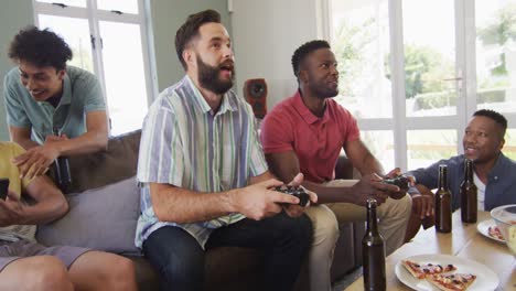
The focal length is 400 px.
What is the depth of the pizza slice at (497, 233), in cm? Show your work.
Edge pixels: (488, 234), (504, 239)
Physical span: about 5.3 cm
Span in the image = sqrt((504 - 488)^2 + (239 - 234)^2) = 17 px
Depth = focal length * physical span / span in the image = 400 * 5.3 / 17 = 124.7 cm
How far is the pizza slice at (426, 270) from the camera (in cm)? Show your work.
Edge pixels: (402, 263), (456, 268)
Physical span: about 13.6 cm
Span in the image = sqrt((456 - 402)^2 + (268 - 263)^2) = 54 px
Depth = focal length * physical span / span in the image = 400 * 13.6 / 54 = 100.7 cm
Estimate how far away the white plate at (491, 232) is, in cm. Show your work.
Edge pixels: (490, 218), (504, 243)
Physical span: about 9.3 cm
Span in the image = sqrt((504 - 490)^2 + (243 - 218)^2) = 29 px
Depth = focal length * physical span / span in the image = 400 * 9.3 / 29 = 128.3 cm
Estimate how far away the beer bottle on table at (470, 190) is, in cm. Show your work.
Edge pixels: (469, 159), (469, 223)
Physical span: about 23.3 cm
Span in the image = 223 - 159 = 64 px
Depth = focal length * physical span / span in the image = 400 * 23.3 / 64 = 145.6 cm
